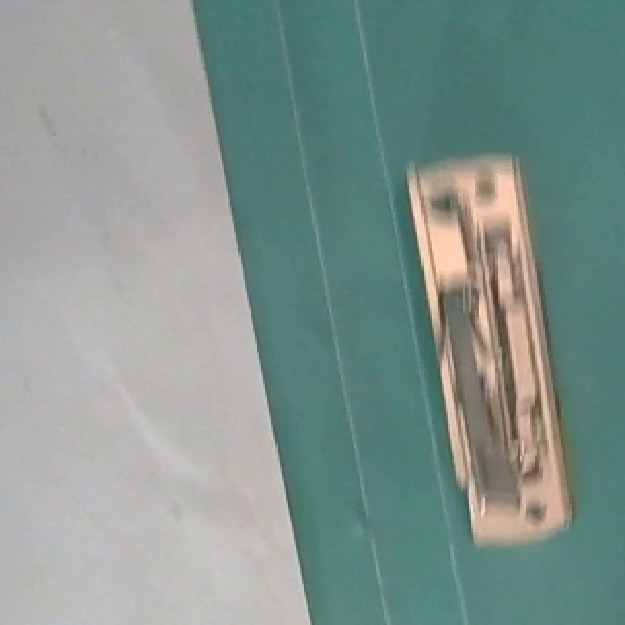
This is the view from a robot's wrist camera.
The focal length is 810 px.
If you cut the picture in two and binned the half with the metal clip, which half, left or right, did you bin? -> right
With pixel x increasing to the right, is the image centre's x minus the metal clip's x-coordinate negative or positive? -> negative
